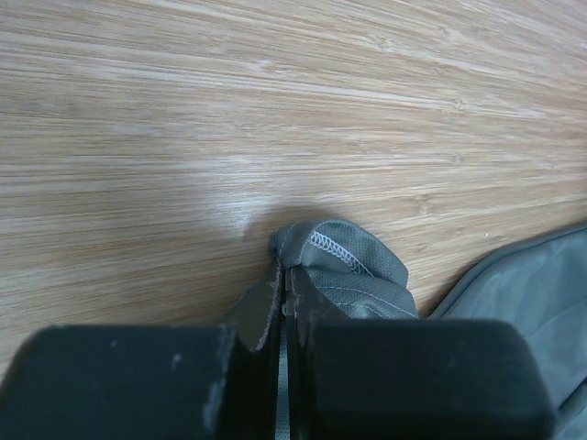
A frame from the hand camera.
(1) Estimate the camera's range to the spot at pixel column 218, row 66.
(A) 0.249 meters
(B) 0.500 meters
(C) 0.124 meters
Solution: (C) 0.124 meters
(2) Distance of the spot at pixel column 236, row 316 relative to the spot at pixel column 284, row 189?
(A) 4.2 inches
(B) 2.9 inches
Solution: (B) 2.9 inches
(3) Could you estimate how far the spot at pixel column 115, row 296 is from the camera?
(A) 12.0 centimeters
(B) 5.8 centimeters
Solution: (A) 12.0 centimeters
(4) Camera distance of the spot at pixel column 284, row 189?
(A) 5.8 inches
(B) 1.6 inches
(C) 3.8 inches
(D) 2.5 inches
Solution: (A) 5.8 inches
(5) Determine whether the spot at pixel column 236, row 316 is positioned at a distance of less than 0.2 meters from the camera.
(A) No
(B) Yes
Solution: (B) Yes
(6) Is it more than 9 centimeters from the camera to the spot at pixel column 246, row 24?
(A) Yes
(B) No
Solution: (A) Yes
